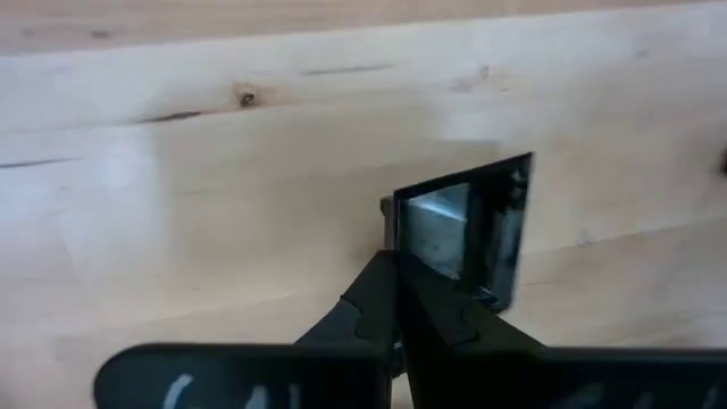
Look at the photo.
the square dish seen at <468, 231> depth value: 12.7cm
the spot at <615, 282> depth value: 16.2cm
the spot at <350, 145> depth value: 12.2cm
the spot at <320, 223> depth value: 12.9cm
